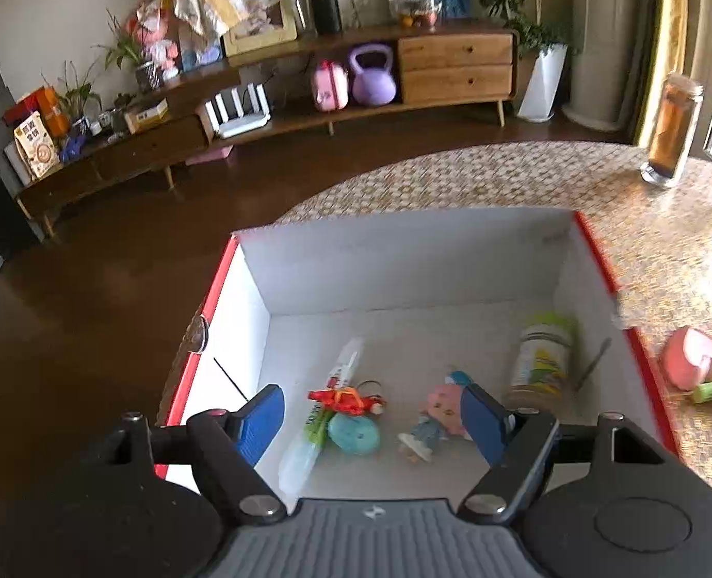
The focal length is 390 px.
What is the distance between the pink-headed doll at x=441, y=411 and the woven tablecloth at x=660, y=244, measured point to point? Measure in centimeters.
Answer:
Roughly 36.1cm.
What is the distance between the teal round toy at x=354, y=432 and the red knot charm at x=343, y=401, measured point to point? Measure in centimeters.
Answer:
Roughly 2.4cm.
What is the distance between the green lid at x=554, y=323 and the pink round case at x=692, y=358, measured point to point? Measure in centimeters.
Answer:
Roughly 15.0cm.
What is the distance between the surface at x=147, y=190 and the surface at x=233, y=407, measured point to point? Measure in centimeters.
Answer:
Roughly 184.7cm.
